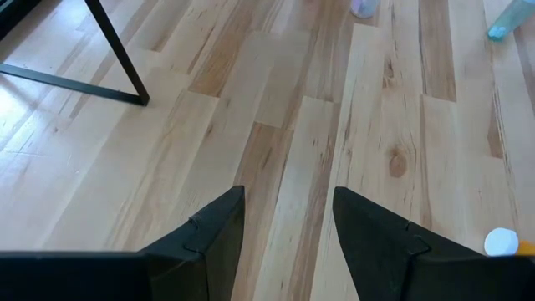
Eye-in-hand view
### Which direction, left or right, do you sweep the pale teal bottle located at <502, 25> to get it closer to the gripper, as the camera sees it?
Left

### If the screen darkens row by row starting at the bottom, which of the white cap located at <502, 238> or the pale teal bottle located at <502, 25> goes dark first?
The white cap

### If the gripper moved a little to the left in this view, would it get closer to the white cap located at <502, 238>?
No

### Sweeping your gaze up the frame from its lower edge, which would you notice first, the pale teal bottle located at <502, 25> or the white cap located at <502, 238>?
The white cap

